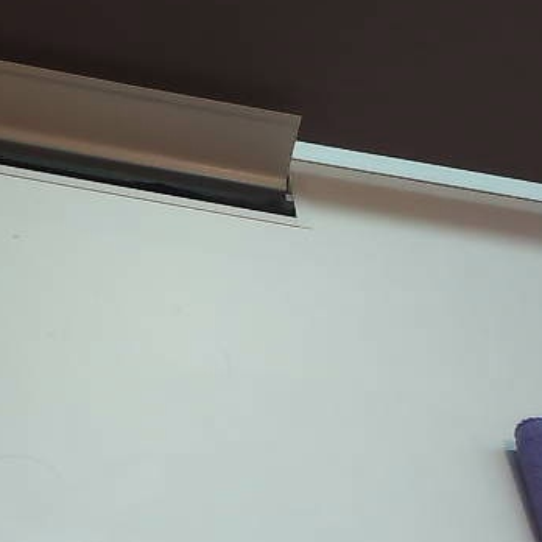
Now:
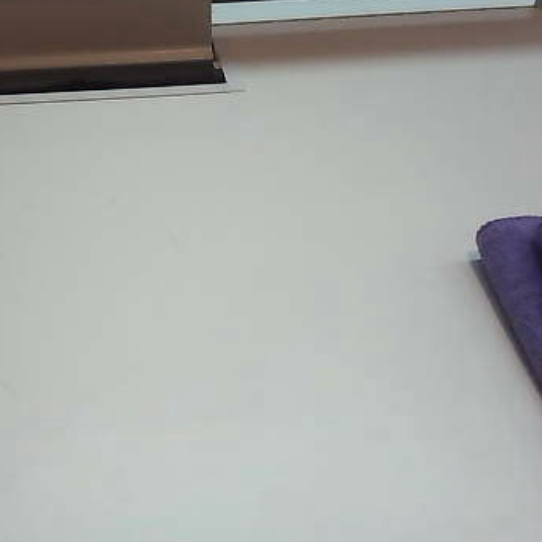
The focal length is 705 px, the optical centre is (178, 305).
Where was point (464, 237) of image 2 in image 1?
[504, 427]
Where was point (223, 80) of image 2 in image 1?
[293, 214]
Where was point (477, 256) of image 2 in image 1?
[513, 447]
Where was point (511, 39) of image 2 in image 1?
out of view
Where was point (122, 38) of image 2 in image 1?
[207, 152]
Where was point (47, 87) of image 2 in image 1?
[131, 183]
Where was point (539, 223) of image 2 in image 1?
out of view
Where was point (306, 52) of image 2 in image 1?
[372, 205]
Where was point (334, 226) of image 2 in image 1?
[380, 383]
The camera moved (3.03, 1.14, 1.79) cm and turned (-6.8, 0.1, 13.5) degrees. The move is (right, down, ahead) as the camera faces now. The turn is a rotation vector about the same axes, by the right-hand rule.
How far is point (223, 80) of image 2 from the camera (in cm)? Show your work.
Match in image 1: (293, 214)
Lens distortion: small
Corrected for the turn = (293, 214) rotated by (6.8, -0.1, -13.5) degrees = (260, 103)
Shift in x = 260 - 223 = 37 px
Pixels from centre = 260 - 178 = 82 px
Depth = (focal length * move right - pixels from centre * move ahead) / shift = (705 * 3.03 - 82 * 1.79) / 37 = (2136.15 - 146.78) / 37 = 1989.37 / 37 = 53.8 cm
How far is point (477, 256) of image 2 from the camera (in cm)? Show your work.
Match in image 1: (513, 447)
Lens distortion: small
Corrected for the turn = (513, 447) rotated by (6.8, -0.1, -13.5) degrees = (522, 282)
Shift in x = 522 - 477 = 45 px
Pixels from centre = 522 - 178 = 344 px
Depth = (focal length * move right - pixels from centre * move ahead) / shift = (705 * 3.03 - 344 * 1.79) / 45 = (2136.15 - 615.76) / 45 = 1520.39 / 45 = 33.8 cm
